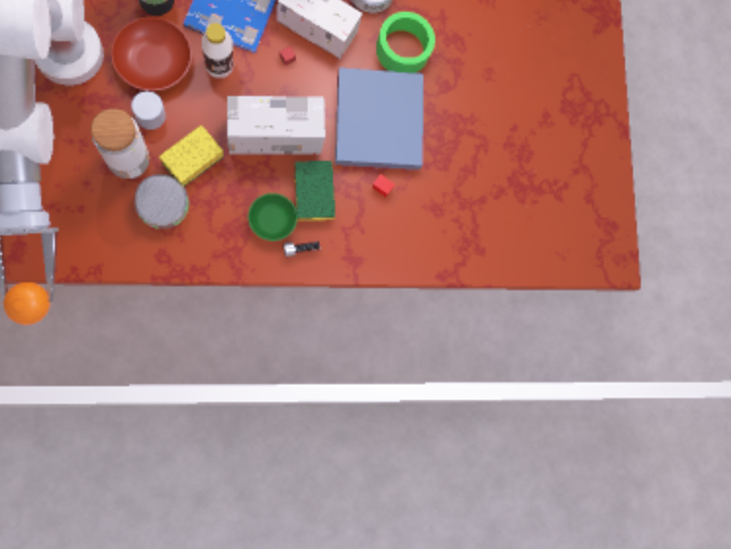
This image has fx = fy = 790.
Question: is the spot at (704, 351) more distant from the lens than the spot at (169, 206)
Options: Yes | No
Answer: Yes

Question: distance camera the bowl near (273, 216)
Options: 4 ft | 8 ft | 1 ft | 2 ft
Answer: 4 ft

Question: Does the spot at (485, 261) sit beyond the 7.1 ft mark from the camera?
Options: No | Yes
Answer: No

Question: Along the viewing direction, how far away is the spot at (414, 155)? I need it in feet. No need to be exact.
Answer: 4 ft.

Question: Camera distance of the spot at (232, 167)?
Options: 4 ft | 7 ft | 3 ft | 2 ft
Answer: 4 ft

